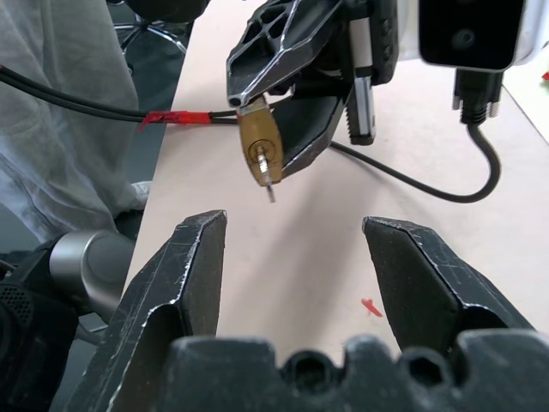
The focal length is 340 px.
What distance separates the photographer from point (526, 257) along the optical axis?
0.252m

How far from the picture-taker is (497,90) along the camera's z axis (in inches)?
5.68

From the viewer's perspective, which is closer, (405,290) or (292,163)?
(405,290)

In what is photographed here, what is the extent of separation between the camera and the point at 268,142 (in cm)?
9.7

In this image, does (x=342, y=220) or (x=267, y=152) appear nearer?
(x=267, y=152)

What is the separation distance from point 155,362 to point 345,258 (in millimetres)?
202

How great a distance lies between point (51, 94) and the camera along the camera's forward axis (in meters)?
0.283

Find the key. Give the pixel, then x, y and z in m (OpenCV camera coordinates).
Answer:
(266,178), at (-0.001, -0.007, 0.095)

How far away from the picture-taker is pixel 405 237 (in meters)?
0.080

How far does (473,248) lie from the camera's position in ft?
0.837

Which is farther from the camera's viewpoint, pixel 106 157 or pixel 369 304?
pixel 106 157

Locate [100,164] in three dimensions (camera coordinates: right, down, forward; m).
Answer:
(-0.408, -0.097, 0.819)

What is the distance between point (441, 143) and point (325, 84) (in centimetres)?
21.7

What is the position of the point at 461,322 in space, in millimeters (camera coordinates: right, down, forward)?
(35, 22, 62)

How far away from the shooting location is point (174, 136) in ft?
1.070

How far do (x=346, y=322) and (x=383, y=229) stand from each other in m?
0.145

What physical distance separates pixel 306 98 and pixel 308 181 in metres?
0.138

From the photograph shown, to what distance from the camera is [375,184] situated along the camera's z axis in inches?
11.55
